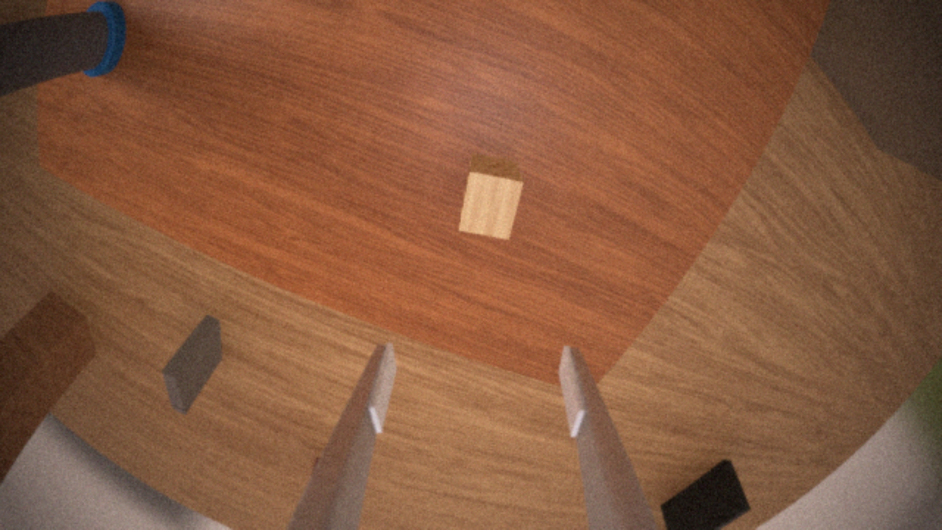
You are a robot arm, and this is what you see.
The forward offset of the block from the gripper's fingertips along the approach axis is 159 mm.
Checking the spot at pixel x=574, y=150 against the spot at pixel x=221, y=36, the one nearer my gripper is the spot at pixel x=574, y=150.
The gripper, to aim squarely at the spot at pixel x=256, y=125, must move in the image up.
